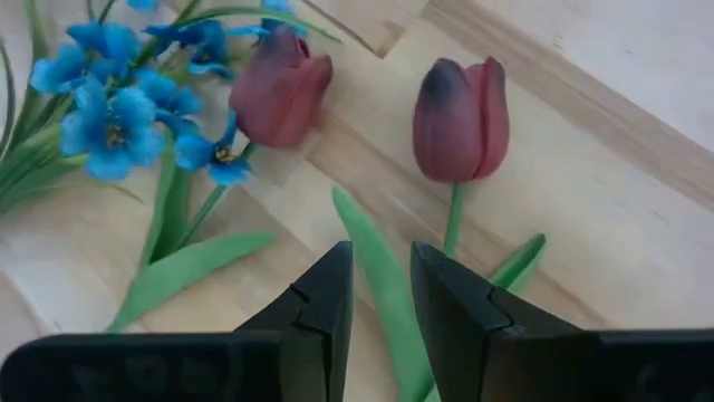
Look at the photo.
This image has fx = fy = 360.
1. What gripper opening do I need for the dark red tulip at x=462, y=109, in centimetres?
3.3 cm
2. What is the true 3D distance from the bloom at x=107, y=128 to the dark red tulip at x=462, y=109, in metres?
0.126 m
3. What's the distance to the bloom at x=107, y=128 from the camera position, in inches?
5.1 in
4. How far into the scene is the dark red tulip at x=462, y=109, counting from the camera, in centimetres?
12.5 cm
